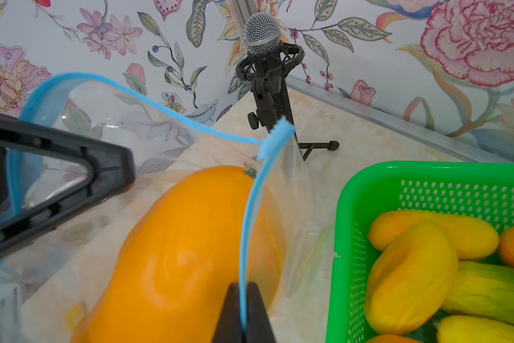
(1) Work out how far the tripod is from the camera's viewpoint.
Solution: 11.3 inches
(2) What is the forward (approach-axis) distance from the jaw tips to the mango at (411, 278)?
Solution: 3.9 inches
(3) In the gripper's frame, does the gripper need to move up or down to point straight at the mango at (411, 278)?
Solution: down
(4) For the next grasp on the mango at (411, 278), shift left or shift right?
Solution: right
